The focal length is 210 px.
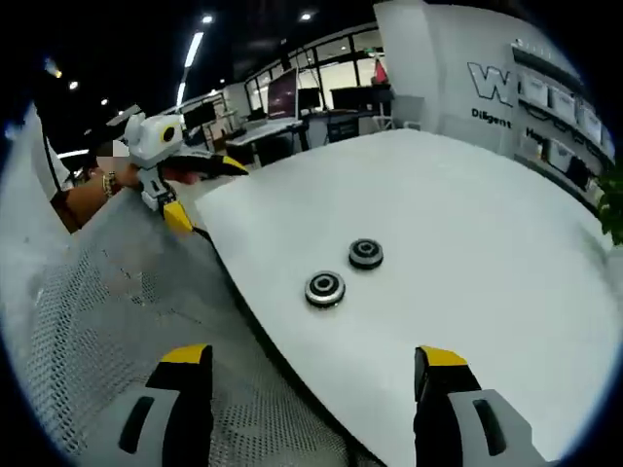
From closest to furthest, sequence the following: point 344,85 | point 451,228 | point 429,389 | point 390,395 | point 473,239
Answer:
point 429,389, point 390,395, point 473,239, point 451,228, point 344,85

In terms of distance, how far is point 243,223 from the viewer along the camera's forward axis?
0.35 meters

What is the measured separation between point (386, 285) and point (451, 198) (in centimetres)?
25.1

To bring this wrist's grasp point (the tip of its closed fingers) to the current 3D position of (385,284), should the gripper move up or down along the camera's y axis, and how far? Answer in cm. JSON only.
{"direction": "up", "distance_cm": 2.2}

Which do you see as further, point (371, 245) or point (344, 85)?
point (344, 85)

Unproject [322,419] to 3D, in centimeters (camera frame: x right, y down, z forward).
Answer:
(0.7, 14.1, 12.6)

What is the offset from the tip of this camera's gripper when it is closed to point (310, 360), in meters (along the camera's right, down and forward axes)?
(-0.008, 0.039, 0.040)

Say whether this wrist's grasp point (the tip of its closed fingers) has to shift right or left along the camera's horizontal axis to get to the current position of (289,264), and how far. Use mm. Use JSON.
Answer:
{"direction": "left", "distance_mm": 35}

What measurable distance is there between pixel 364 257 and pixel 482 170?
524 mm

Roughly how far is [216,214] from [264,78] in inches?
198.64

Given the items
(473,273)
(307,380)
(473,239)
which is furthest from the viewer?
(473,239)

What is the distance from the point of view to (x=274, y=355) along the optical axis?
17.4 cm

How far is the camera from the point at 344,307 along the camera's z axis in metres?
0.20

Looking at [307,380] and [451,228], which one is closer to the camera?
[307,380]

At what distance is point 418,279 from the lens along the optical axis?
0.21m

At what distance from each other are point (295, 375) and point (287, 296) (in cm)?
8.9

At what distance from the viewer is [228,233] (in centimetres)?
33.2

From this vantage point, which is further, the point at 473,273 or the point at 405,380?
the point at 473,273

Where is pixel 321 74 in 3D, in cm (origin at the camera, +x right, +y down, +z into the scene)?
(16.2, -364.7, 315.6)

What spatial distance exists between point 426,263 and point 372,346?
0.13 meters

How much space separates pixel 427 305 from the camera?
18.3 centimetres

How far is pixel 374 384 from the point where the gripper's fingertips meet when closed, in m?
0.07

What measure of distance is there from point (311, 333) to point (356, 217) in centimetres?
19.3

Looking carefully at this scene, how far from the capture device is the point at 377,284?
0.21m

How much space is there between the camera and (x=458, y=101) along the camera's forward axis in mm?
1101

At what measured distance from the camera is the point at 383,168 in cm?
44.7

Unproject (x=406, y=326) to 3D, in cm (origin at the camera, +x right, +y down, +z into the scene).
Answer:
(8.9, 7.5, 17.3)
